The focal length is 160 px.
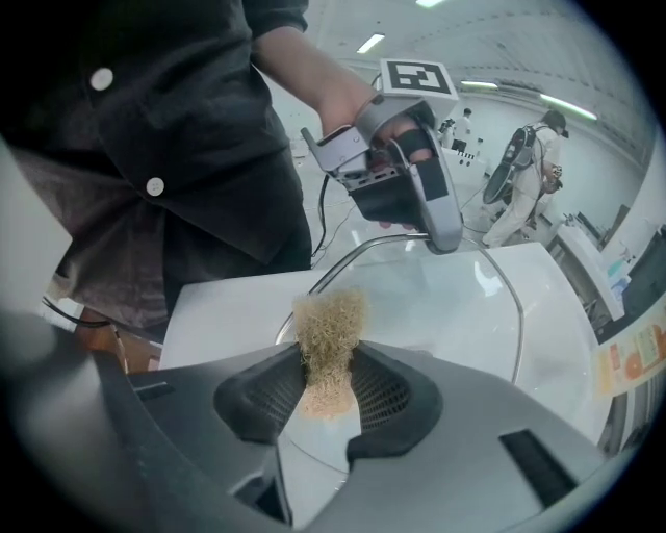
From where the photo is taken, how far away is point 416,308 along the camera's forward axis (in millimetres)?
171

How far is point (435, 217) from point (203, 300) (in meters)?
0.247

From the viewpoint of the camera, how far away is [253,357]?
7.3 centimetres

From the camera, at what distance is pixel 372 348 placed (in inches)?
3.58

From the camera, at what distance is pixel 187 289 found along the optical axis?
0.155 metres

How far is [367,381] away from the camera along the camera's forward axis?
82mm

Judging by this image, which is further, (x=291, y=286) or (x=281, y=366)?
(x=291, y=286)

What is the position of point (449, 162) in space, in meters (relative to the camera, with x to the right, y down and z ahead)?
(2.220, -1.847, 2.224)

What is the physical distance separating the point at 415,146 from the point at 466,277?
0.594ft

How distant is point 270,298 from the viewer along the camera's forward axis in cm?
15.6

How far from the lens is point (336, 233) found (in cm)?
146.5

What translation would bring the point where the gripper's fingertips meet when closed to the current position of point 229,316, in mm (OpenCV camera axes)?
(-100, 6, 39)

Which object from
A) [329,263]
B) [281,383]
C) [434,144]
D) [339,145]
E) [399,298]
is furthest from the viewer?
[329,263]

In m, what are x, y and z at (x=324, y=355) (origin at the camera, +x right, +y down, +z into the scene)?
(-0.004, 0.060, 0.091)

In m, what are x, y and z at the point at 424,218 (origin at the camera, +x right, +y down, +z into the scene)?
(0.079, -0.037, 0.118)

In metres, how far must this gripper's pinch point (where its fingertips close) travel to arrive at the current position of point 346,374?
0.035

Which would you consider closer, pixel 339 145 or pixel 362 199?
pixel 339 145

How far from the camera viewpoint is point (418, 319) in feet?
0.564

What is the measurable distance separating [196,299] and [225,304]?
44mm

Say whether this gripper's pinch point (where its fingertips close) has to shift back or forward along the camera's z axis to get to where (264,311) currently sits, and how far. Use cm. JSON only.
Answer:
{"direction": "forward", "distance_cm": 4.4}

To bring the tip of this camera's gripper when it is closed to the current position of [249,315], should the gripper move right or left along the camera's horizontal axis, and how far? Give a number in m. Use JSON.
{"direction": "left", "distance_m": 0.076}

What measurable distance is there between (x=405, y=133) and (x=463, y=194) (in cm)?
345.2

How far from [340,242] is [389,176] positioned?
4.053 feet

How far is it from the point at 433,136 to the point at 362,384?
193mm

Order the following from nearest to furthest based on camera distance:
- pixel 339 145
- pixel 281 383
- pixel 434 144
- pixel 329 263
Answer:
pixel 281 383, pixel 434 144, pixel 339 145, pixel 329 263

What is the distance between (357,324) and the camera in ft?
0.302

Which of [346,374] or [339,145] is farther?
[339,145]
